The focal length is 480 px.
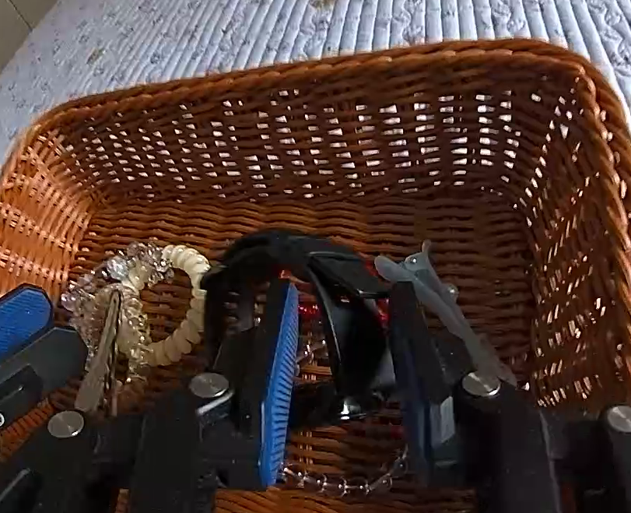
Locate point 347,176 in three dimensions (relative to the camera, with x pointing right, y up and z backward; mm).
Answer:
(14, 34, -204)

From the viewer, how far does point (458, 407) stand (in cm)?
8.1

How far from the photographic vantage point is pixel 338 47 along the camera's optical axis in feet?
0.92

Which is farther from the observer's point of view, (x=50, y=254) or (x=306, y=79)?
(x=50, y=254)

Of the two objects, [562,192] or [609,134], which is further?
[562,192]

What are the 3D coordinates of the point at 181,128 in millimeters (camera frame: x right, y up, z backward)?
(-64, 58, -214)

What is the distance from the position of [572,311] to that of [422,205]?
8.1cm

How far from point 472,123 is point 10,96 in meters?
0.47

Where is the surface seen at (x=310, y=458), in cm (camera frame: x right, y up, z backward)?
(-0.2, -7.4, -16.3)

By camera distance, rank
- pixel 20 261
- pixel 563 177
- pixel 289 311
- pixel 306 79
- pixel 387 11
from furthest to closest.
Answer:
pixel 387 11 → pixel 20 261 → pixel 306 79 → pixel 563 177 → pixel 289 311

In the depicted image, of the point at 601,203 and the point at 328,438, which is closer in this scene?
the point at 601,203

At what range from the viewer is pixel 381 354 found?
0.455 feet

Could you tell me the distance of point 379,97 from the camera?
176 millimetres

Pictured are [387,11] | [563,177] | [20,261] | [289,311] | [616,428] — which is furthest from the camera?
[387,11]

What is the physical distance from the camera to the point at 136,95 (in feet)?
0.69

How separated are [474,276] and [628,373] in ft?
0.28

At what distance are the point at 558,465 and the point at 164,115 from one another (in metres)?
0.21

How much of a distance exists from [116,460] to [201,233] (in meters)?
0.16

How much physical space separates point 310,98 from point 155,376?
5.15 inches

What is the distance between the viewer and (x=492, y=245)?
17.9 centimetres

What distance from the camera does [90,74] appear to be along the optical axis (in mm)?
366

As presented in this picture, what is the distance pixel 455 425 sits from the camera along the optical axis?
0.261ft

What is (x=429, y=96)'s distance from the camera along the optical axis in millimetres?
170
